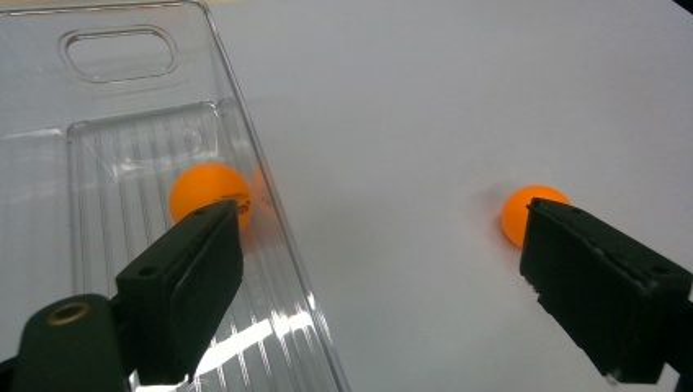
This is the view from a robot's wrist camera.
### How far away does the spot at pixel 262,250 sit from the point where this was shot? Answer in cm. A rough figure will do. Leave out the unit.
20

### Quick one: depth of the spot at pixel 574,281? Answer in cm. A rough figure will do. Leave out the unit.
7

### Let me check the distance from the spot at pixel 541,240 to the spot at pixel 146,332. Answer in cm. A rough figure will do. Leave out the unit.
8

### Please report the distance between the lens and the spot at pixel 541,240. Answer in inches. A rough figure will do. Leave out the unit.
3

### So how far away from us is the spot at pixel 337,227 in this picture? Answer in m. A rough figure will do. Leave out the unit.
0.21

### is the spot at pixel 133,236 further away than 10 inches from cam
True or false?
False.

